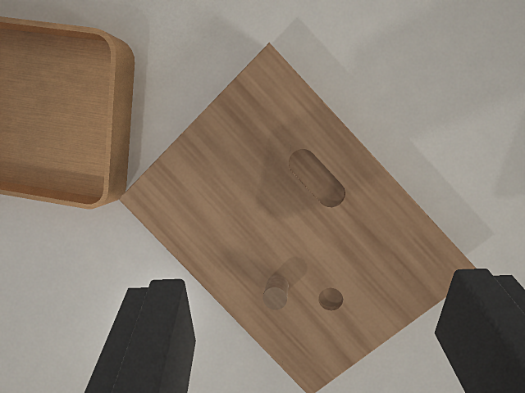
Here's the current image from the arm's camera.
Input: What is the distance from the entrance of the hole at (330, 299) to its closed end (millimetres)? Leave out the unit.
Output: 3
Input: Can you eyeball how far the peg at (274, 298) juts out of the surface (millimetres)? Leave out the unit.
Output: 12
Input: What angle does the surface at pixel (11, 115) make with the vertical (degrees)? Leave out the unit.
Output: 90
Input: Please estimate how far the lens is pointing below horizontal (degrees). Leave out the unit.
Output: 78
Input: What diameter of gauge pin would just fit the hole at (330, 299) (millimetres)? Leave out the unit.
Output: 10
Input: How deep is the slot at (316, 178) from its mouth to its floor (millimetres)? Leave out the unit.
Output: 3
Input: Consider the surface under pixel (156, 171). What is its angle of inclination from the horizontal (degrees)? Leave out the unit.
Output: 0
